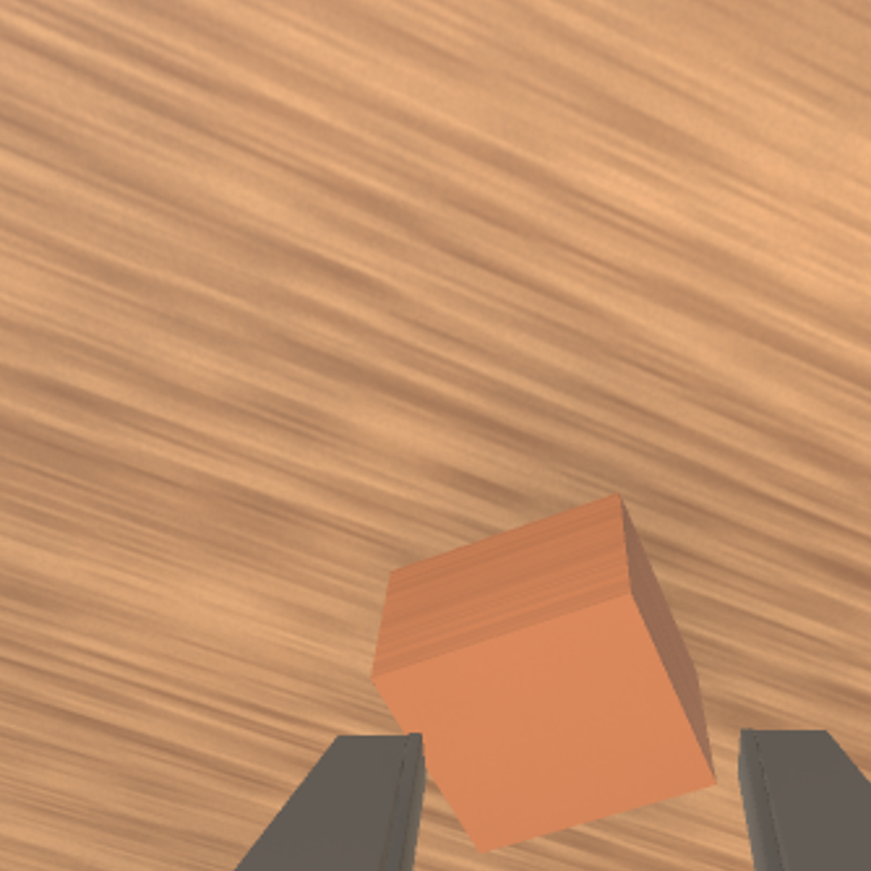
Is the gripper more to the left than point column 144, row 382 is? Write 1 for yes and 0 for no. 0
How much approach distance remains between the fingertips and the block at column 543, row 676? around 1.1 inches
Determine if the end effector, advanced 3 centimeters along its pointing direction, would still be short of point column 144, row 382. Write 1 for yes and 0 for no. 1
